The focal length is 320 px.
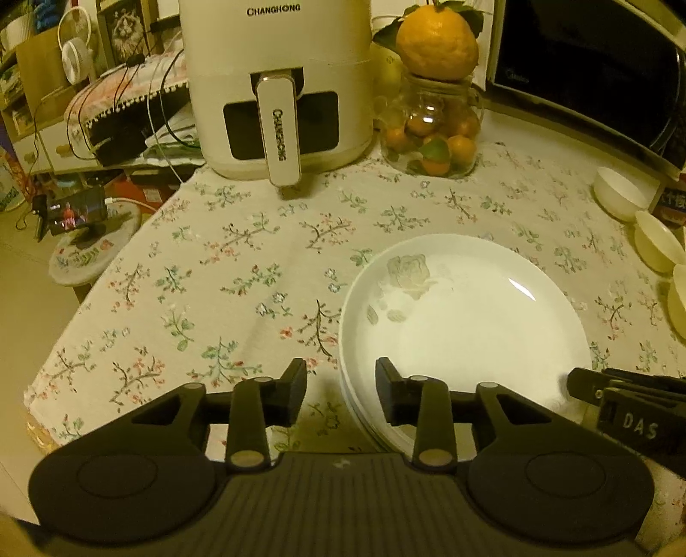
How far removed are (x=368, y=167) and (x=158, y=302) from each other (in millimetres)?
297

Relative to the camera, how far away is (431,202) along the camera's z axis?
0.341 meters

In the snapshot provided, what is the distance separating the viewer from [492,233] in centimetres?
31.1

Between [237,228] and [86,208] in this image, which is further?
[86,208]

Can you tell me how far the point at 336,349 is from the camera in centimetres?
22.8

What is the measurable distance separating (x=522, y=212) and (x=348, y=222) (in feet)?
0.727

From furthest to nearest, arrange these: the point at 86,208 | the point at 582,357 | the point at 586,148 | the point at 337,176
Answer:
the point at 86,208, the point at 586,148, the point at 337,176, the point at 582,357

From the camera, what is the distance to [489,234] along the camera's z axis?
0.311 meters

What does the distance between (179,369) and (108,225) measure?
0.589 metres

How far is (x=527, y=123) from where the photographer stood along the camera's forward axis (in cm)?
43.8

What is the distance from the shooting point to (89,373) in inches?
8.04

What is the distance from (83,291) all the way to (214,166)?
460mm

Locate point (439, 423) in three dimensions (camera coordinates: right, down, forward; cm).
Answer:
(2.5, 3.4, 7.3)

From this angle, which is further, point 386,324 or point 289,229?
point 289,229

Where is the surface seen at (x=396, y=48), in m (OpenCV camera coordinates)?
(0.067, -0.289, 0.293)

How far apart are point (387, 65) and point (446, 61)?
152 mm

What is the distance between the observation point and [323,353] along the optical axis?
0.226 metres

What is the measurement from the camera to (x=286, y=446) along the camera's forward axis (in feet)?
0.597

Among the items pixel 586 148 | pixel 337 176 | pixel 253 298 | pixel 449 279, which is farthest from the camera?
pixel 586 148

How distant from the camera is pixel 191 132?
0.643 meters

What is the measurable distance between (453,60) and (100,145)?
0.947m

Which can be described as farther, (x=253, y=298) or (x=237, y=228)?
(x=237, y=228)

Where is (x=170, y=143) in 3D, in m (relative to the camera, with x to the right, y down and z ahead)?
(-0.417, -0.362, 0.641)
